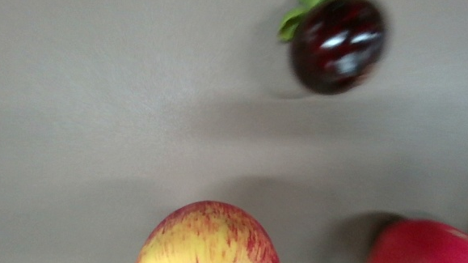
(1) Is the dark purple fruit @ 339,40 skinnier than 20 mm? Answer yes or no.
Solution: no
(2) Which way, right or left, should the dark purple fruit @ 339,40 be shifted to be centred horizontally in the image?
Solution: left
